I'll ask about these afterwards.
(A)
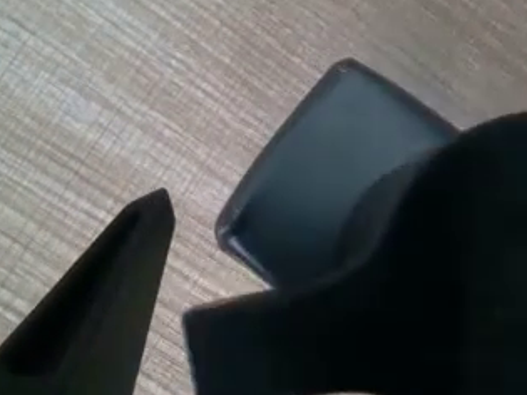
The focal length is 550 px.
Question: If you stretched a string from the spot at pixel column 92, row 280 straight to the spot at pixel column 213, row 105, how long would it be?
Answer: Roughly 4.1 inches in a straight line.

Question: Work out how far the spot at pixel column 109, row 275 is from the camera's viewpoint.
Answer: Maybe 3.8 inches.

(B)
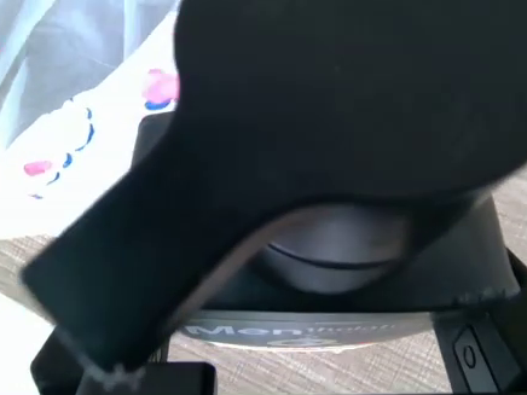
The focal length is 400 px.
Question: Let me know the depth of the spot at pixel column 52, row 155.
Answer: Estimated at 8.1 inches.

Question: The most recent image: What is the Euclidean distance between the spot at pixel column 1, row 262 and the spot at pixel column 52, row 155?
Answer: Around 5.2 inches.

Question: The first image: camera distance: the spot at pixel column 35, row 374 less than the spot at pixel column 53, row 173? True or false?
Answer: true

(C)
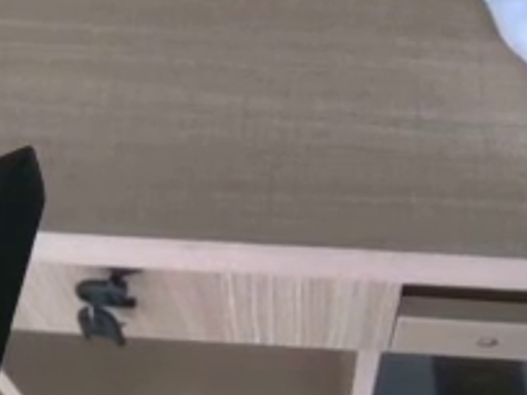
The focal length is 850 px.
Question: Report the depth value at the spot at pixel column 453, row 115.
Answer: 16.7 inches from the camera.

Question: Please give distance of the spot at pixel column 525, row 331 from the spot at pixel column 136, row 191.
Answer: I get 9.2 inches.

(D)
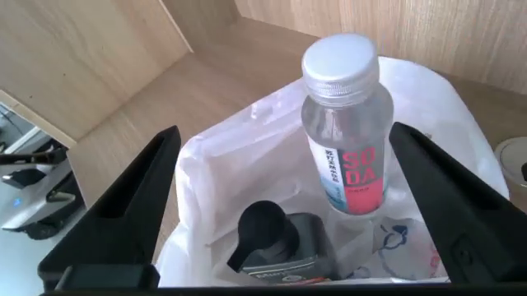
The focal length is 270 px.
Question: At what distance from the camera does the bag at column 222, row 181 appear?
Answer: Roughly 12.2 inches from the viewpoint.

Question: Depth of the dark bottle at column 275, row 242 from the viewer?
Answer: 6.4 inches.

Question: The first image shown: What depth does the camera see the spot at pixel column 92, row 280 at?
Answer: I'd estimate 3.7 inches.

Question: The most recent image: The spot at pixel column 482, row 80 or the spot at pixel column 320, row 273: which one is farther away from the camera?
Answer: The spot at pixel column 482, row 80, I'd say.

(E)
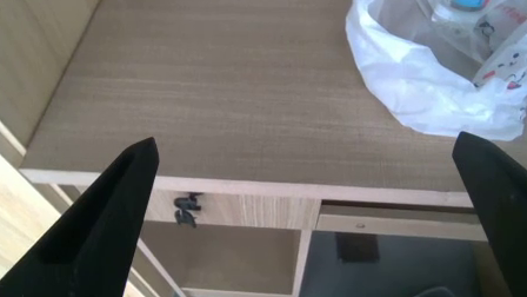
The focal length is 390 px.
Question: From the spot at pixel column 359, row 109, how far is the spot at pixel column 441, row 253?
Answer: Straight line: 31.4 inches.

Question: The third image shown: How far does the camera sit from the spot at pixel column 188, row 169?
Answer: The depth is 16.0 inches.

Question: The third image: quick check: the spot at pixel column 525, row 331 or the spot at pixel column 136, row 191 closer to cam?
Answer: The spot at pixel column 136, row 191 is in front.

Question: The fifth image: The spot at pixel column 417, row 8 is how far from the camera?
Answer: Approximately 20.6 inches.

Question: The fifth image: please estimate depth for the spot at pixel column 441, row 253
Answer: Roughly 41.4 inches from the viewpoint.

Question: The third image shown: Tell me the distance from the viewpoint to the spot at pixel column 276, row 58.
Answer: 17.6 inches from the camera.

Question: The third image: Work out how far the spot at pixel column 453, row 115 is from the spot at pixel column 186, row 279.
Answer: approx 6.2 inches

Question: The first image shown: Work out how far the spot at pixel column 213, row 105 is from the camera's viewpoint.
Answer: About 7.4 inches from the camera.

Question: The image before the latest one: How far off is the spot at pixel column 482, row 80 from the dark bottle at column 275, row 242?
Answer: Approximately 12.6 inches.

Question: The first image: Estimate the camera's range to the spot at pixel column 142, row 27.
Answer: Approximately 7.5 inches.

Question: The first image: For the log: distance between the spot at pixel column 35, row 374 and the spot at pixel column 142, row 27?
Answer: Approximately 5.4 inches.

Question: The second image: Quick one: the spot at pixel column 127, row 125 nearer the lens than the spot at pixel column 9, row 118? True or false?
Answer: true

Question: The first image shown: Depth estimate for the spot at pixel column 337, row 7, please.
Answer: 7.5 inches, roughly.

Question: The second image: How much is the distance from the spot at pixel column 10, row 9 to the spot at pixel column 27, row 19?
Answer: Somewhere around 0.5 inches.

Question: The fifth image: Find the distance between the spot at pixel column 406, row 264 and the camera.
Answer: 40.8 inches.

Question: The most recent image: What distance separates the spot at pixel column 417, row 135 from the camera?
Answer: Roughly 16.4 inches.

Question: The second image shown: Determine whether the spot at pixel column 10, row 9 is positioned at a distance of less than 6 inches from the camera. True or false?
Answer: false

